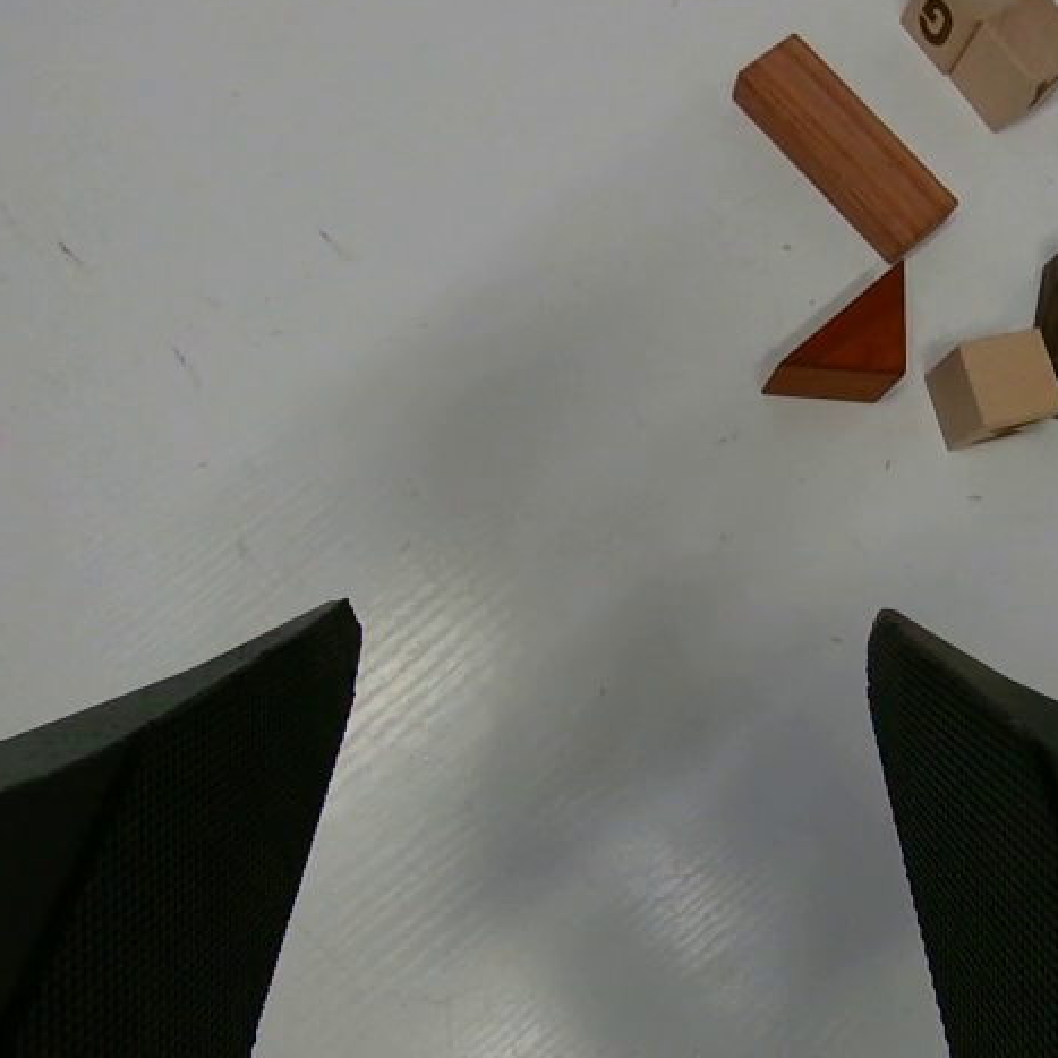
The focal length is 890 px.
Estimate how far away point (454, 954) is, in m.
0.265
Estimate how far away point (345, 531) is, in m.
0.287
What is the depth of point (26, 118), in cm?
30.6
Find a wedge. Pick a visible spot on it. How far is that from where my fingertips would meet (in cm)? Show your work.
Where the fingertips would meet: pixel (607, 625), depth ≈ 14.9 cm
Wedge: pixel (850, 345), depth ≈ 28.6 cm
Ahead = object depth - fingertip depth = 28.6 - 14.9 = 13.7 cm
Right of the fingertips ≈ 7.3 cm
Down from the fingertips ≈ -7.4 cm
Total distance = √(ahead² + right² + down²) = √(13.7² + 7.3² + (-7.4)²) = 17.2 cm
